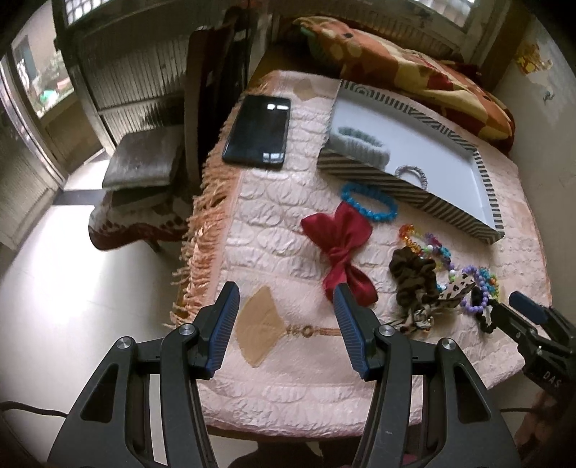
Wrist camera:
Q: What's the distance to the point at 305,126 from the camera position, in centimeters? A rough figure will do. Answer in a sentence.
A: It's 29 centimetres away.
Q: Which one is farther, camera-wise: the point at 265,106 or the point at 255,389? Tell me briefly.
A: The point at 265,106.
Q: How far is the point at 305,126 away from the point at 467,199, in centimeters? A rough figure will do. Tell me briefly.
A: Approximately 30 centimetres.
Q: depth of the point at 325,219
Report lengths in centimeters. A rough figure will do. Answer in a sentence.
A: Its depth is about 21 centimetres.
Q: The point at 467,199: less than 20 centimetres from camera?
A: No
